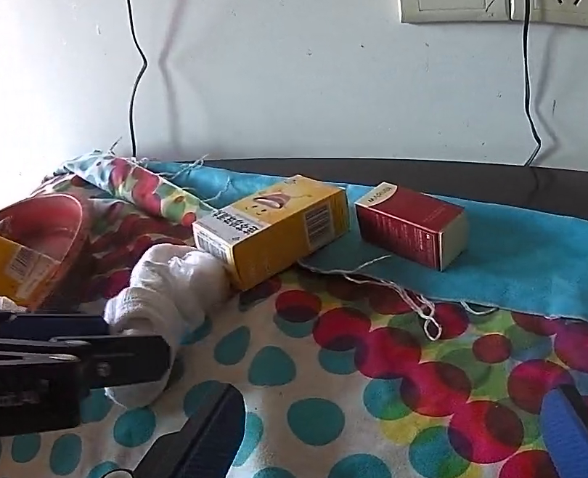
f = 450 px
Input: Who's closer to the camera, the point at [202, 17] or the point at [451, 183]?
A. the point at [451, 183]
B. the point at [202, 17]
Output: A.
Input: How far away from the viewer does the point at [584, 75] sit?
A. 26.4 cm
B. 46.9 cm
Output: A.
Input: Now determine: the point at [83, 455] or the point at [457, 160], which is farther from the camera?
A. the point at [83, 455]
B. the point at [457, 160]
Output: B.
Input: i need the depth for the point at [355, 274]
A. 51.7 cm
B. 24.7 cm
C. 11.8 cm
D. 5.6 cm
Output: B.
